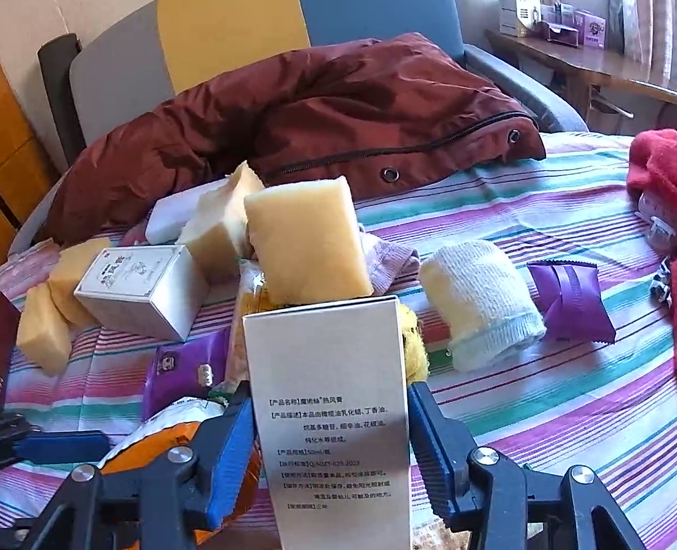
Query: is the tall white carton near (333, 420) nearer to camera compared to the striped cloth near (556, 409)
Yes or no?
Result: Yes
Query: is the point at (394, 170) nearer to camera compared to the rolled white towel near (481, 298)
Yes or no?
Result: No
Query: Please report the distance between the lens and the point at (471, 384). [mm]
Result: 173 mm
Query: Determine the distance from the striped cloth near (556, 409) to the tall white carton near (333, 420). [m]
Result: 0.136 m
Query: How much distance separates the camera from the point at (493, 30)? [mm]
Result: 781 mm
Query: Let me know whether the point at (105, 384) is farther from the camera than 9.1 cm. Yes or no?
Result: Yes
